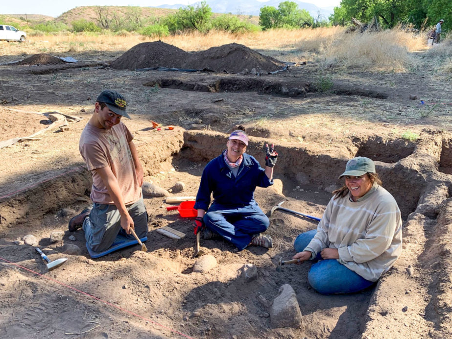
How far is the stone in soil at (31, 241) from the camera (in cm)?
382.0
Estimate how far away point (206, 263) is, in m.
3.42
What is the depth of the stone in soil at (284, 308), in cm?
278.9
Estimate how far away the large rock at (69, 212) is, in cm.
452.5
